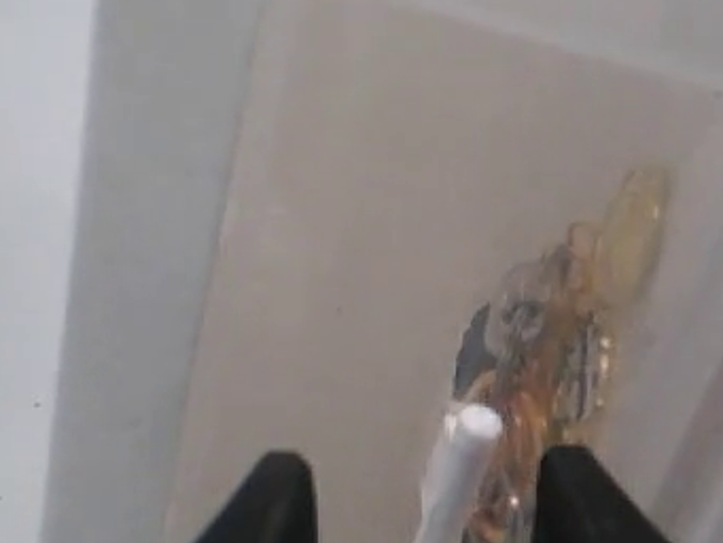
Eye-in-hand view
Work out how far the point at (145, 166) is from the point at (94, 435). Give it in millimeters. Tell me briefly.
Best guess: 45 mm.
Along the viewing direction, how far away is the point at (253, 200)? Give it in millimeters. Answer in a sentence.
It's about 144 mm away.
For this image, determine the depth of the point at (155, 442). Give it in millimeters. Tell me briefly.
About 156 mm from the camera.
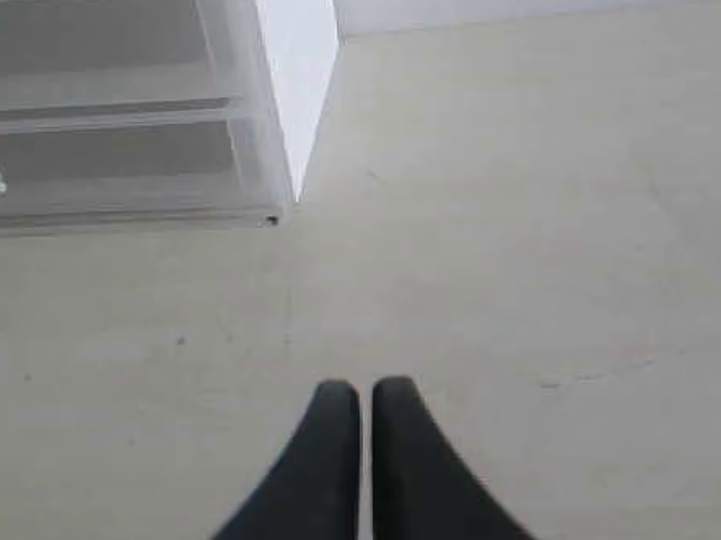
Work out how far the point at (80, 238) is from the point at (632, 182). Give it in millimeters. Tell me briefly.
Best guess: 325 mm.
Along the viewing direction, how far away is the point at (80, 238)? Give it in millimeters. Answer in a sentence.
It's about 482 mm away.
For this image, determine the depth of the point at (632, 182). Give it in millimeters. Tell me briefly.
About 458 mm from the camera.
